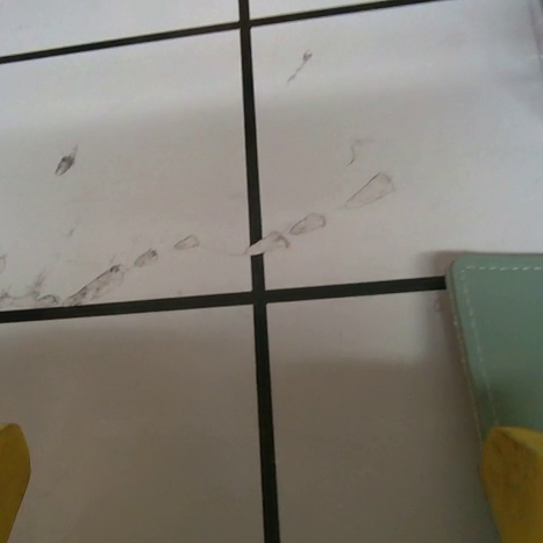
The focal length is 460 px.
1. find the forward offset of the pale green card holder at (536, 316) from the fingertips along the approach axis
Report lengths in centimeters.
Looks like 3.3 cm.
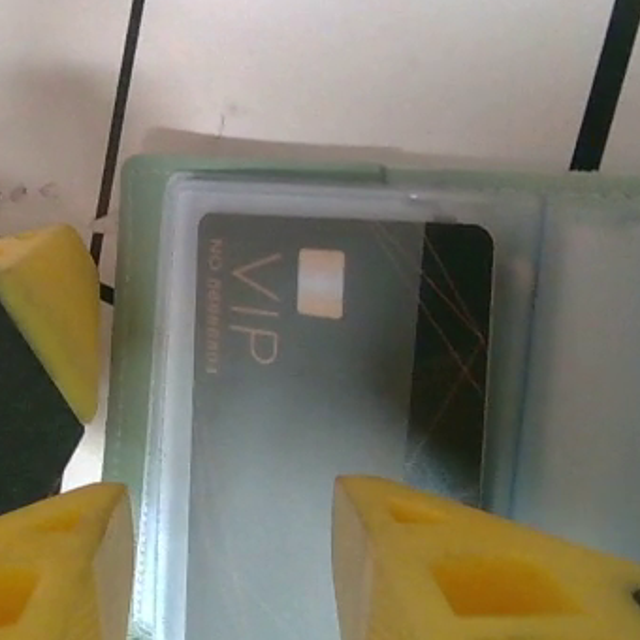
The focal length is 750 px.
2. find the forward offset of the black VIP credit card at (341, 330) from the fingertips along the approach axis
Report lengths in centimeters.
Looks like 4.3 cm.
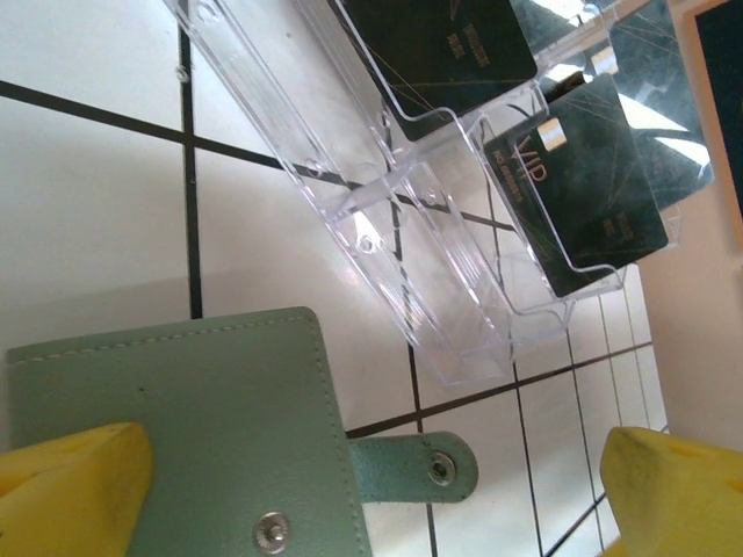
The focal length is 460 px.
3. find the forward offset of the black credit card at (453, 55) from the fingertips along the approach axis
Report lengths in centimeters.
Looks like 11.2 cm.
